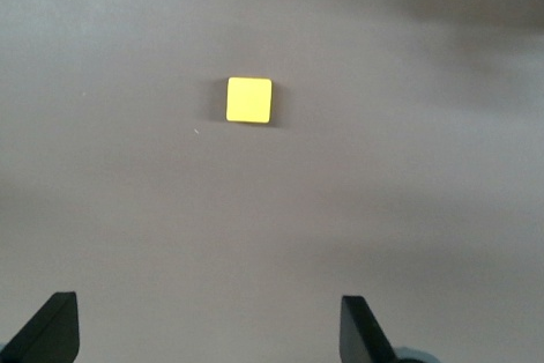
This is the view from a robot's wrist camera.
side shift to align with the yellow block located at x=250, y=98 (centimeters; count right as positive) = +2
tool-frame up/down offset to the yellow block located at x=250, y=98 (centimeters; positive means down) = -7
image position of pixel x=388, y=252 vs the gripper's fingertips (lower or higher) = higher
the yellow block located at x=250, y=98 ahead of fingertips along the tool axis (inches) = 15
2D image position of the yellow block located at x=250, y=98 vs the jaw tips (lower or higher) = higher
